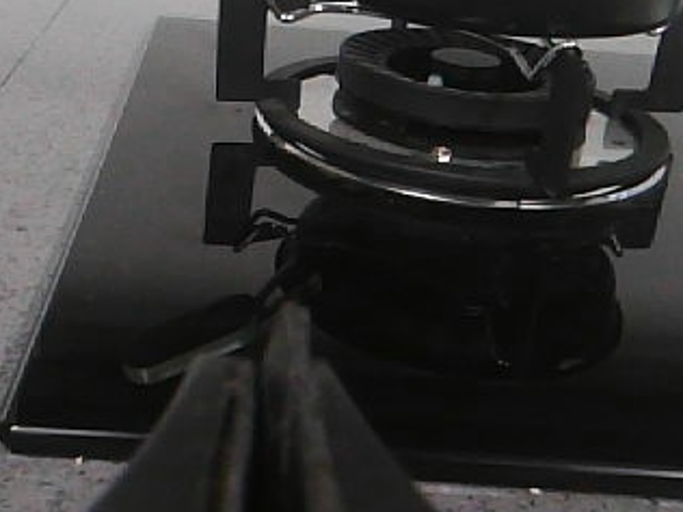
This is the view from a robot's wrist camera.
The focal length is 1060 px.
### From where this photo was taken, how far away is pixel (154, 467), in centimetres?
9.3 centimetres.

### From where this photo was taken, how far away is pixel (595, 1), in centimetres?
37.9 centimetres.

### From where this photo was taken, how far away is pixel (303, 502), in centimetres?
9.0 centimetres.

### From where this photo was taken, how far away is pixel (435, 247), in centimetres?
36.4 centimetres.

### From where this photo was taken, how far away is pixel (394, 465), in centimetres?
9.6 centimetres.

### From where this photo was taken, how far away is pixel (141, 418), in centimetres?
25.8 centimetres.

